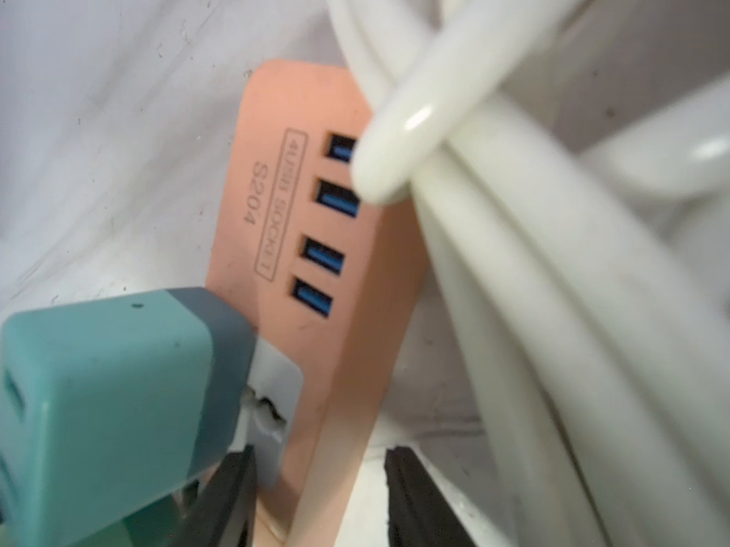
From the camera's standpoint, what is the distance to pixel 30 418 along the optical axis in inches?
2.27

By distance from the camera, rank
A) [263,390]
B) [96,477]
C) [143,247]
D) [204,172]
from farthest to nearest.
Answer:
[143,247] > [204,172] > [263,390] > [96,477]

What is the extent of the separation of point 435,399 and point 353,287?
4.4 cm

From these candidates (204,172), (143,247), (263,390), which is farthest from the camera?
(143,247)

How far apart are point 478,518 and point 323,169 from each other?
89 millimetres

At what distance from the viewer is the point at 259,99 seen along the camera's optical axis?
8.8 centimetres

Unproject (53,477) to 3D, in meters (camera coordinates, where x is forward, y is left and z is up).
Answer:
(0.061, 0.054, -0.033)

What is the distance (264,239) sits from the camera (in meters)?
0.090

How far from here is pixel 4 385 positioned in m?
0.064

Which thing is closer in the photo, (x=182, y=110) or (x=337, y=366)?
(x=337, y=366)

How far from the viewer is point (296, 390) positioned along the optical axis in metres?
0.088

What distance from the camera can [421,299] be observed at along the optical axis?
0.106 meters

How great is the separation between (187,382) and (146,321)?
15 millimetres

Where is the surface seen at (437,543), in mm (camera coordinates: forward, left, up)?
(69, -12, -43)

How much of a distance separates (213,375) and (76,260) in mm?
204

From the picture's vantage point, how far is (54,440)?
0.059 m

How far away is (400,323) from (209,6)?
137 mm

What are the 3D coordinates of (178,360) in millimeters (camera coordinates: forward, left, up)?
(75, 39, -17)

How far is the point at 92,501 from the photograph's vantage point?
0.069m

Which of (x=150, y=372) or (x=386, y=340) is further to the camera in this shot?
(x=386, y=340)

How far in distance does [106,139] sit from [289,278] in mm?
177

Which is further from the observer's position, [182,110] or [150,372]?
[182,110]

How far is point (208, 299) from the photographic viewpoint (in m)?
0.093
